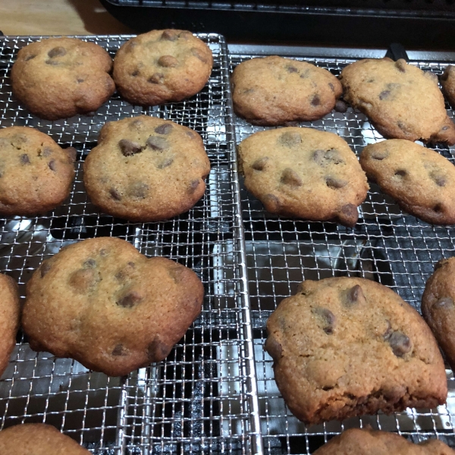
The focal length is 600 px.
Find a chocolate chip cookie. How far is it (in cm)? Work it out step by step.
Pixel: (352, 351)
Edges: (267, 330), (444, 374)
Size in pixels = sqrt((444 - 267)^2 + (374 - 330)^2) = 182 px
True size: about 7.4 cm
Depth = focal length * true size / size in pixels = 600 * 7.4 / 182 = 24.4 cm
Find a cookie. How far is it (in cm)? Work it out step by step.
Pixel: (110, 305)
Edges: (23, 307), (201, 304)
Size in pixels = sqrt((201 - 23)^2 + (307 - 304)^2) = 178 px
True size: about 7.3 cm
Depth = focal length * true size / size in pixels = 600 * 7.3 / 178 = 24.6 cm
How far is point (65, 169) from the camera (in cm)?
29.2
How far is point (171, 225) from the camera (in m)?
0.291
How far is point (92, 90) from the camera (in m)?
0.317
